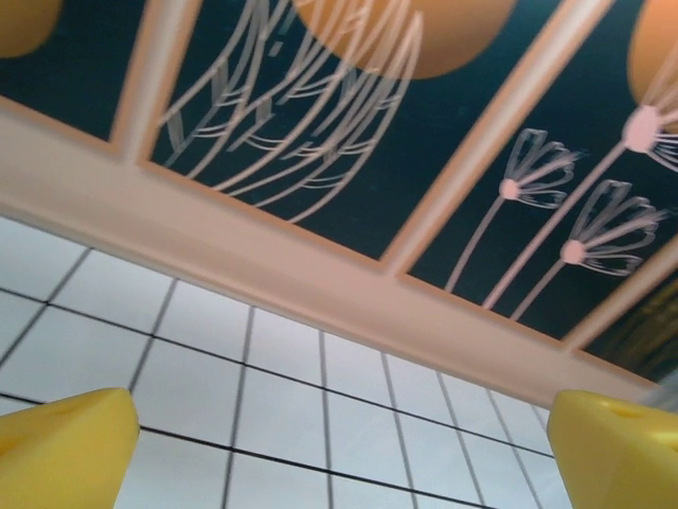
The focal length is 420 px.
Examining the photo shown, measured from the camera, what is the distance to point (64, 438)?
0.07 metres

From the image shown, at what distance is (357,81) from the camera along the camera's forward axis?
0.44 m

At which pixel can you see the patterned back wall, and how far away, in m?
(350, 128), 0.463 m

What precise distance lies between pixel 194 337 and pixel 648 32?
0.57 m

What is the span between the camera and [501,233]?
55.2 centimetres

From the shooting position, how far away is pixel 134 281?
472 millimetres

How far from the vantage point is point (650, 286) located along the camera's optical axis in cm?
62.0

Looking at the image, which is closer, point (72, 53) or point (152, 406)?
point (152, 406)

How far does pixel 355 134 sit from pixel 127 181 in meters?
0.27

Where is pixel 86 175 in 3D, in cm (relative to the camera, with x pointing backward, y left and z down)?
(-47.2, 28.5, -9.2)

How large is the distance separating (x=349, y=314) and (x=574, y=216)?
1.080 feet

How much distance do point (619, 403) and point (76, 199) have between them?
55.1 centimetres

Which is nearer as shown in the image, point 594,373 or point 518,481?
point 518,481

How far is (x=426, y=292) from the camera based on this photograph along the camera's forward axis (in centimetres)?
59.6

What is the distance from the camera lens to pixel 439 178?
0.50 metres

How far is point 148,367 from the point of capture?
1.306 ft

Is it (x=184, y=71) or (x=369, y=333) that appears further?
(x=369, y=333)

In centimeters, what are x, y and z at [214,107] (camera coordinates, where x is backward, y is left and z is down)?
(-44.2, 13.0, -15.8)
